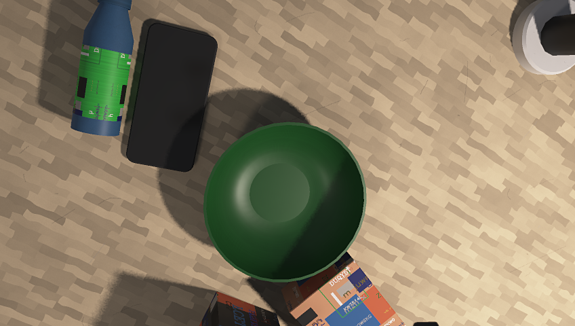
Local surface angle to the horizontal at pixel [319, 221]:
33 deg
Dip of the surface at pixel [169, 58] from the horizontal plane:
0 deg
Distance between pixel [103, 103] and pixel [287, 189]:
217 mm
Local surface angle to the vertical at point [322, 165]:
55 deg
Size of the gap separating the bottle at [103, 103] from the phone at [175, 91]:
12 mm
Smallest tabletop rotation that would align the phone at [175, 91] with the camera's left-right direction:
77 deg
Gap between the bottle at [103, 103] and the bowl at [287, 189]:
100 mm
